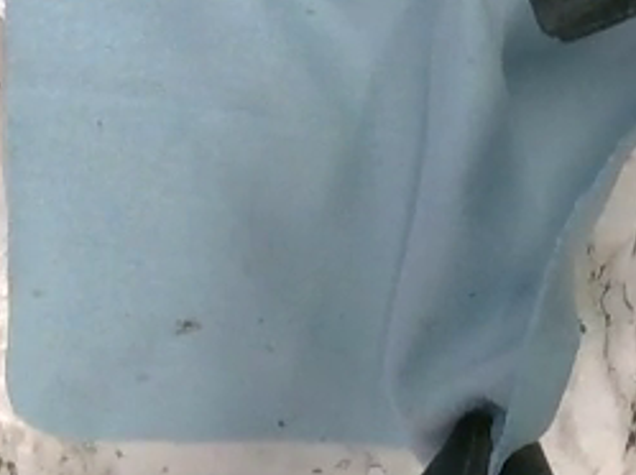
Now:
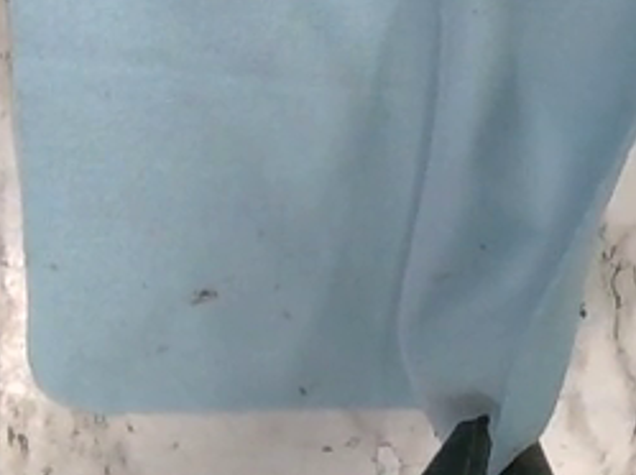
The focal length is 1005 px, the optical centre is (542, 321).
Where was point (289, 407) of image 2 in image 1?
[278, 430]
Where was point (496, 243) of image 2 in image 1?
[483, 266]
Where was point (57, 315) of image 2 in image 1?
[44, 342]
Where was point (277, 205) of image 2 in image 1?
[263, 230]
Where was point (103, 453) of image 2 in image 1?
out of view
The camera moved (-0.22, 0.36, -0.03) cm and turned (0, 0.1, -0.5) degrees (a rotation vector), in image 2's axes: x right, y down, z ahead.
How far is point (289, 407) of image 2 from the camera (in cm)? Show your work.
In image 1: (278, 430)
Lens distortion: small
Corrected for the turn = (278, 430) rotated by (0, -0.1, 0.5) degrees = (275, 428)
Parallax in y = 428 - 407 = 21 px
Pixels from centre = 428 - 321 = 107 px
Depth = (focal length × move down - pixels from centre × move ahead) / parallax = (1005 × 0.36 - 107 × (-0.03)) / 21 = (361.8 - (-3.21)) / 21 = 365.01 / 21 = 17.4 cm
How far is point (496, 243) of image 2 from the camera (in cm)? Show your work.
In image 1: (483, 266)
Lens distortion: small
Corrected for the turn = (483, 266) rotated by (0, -0.1, 0.5) degrees = (482, 265)
Parallax in y = 265 - 243 = 22 px
Pixels from centre = 265 - 321 = -56 px
Depth = (focal length × move down - pixels from centre × move ahead) / parallax = (1005 × 0.36 - (-56) × (-0.03)) / 22 = (361.8 - 1.68) / 22 = 360.12 / 22 = 16.4 cm
